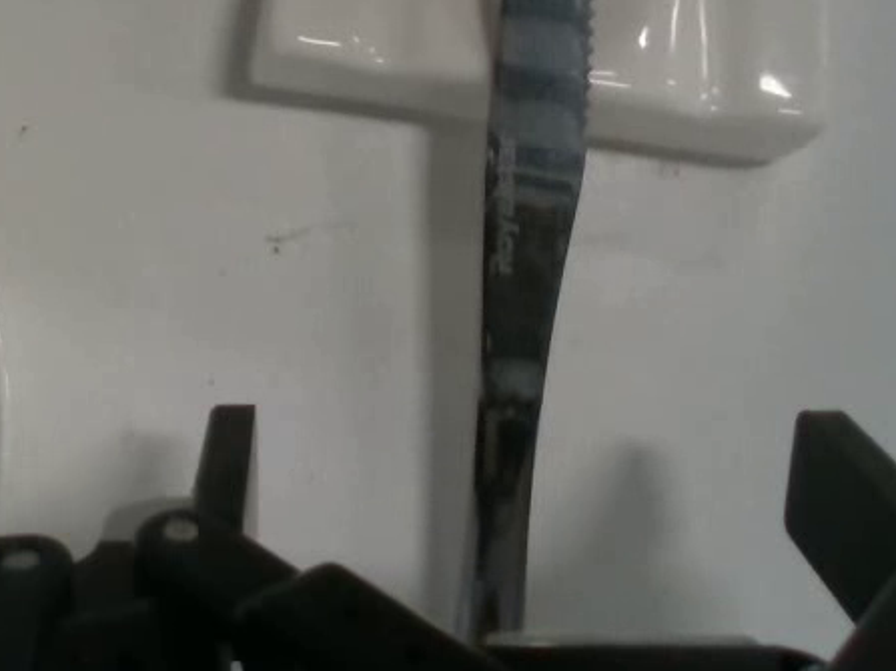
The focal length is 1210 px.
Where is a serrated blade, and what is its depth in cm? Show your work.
Pixel: (546, 9)
Endpoints: (486, 199), (576, 204)
Span in the image = sqrt((576 - 486)**2 + (204 - 199)**2) = 90 px
True span ~ 1.5 cm
Depth = focal length * true span / span in the image = 1210 * 1.5 / 90 = 20.2 cm
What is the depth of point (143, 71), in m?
0.225
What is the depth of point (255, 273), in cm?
22.1
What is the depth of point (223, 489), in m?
0.148
